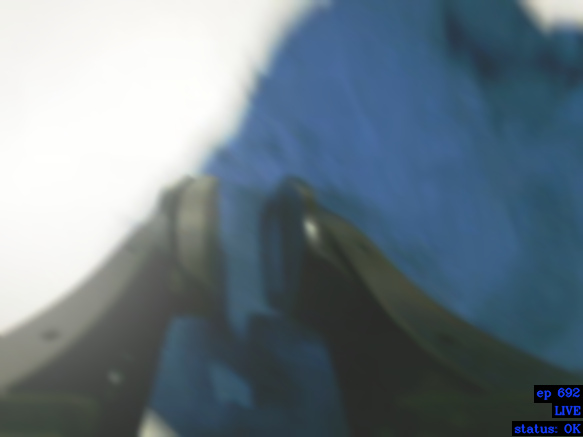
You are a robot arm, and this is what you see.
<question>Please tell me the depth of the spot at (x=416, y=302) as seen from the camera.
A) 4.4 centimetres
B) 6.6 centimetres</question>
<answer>B</answer>
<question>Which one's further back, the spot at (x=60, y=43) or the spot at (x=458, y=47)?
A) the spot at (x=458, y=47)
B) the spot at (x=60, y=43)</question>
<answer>A</answer>
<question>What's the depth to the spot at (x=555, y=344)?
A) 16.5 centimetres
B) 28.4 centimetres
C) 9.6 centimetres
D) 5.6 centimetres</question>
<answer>A</answer>
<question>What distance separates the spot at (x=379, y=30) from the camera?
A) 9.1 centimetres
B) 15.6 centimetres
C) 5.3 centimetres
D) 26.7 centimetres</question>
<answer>B</answer>
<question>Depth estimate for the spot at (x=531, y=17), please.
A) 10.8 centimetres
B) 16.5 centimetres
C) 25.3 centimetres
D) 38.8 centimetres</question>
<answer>B</answer>
